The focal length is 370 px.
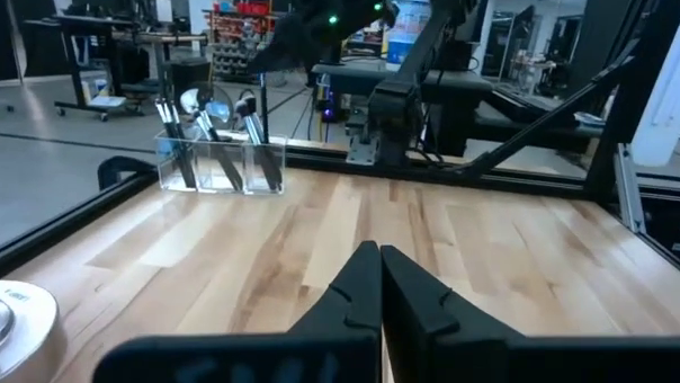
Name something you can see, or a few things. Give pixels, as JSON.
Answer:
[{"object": "clear cup", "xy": [220, 163]}]

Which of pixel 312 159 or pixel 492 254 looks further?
pixel 312 159

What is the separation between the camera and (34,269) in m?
0.349

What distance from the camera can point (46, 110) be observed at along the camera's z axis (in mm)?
3854

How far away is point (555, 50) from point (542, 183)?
3.951 m

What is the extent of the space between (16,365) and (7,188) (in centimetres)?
277.1

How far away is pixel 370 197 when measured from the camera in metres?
0.561

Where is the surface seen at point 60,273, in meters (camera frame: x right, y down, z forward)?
(-0.266, 0.078, 0.349)

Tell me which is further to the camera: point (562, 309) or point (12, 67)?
point (12, 67)

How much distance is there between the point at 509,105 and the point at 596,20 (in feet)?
10.155

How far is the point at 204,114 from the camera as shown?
54.8cm

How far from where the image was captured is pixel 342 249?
42.4 cm

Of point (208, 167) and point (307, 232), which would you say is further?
point (208, 167)

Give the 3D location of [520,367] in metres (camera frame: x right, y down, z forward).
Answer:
(0.019, 0.018, 0.036)

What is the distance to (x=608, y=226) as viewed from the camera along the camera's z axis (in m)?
0.525

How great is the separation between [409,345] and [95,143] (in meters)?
3.702

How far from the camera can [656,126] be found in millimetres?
3186

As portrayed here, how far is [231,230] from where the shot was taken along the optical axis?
1.459ft
